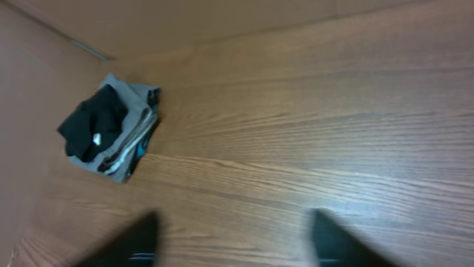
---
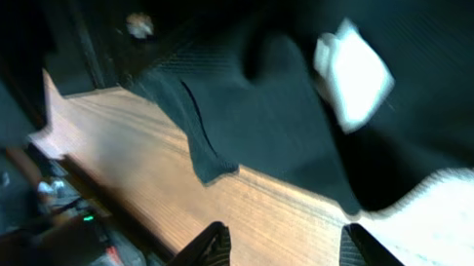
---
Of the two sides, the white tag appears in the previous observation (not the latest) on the left.
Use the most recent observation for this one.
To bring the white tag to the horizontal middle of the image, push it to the left.
